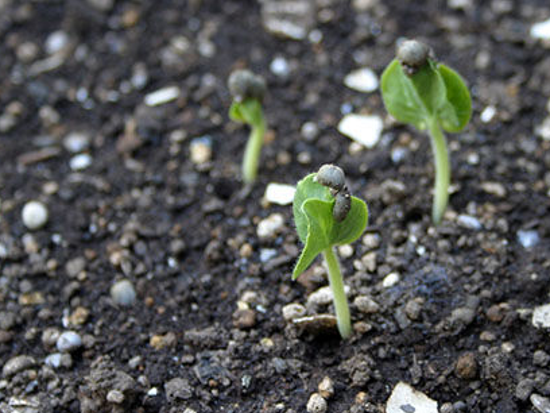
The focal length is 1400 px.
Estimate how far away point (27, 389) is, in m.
0.243
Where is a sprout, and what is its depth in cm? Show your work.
Pixel: (428, 105)
Edges: (410, 41), (441, 219)
Size in pixels = sqrt((441 - 410)**2 + (219 - 41)**2) = 181 px
Real size ~ 3.2 cm
Depth = focal length * real size / size in pixels = 1400 * 3.2 / 181 = 24.8 cm
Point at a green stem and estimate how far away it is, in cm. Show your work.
Pixel: (440, 170)
Edges: (434, 119), (438, 223)
Size in pixels = sqrt((438 - 434)**2 + (223 - 119)**2) = 104 px
Real size ~ 1.9 cm
Depth = focal length * real size / size in pixels = 1400 * 1.9 / 104 = 25.6 cm
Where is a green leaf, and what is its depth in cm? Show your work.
Pixel: (322, 222)
Edges: (295, 277), (326, 188)
Size in pixels = sqrt((326 - 295)**2 + (277 - 188)**2) = 94 px
Real size ~ 1.5 cm
Depth = focal length * real size / size in pixels = 1400 * 1.5 / 94 = 22.3 cm
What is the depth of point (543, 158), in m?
0.272
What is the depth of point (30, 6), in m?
0.320
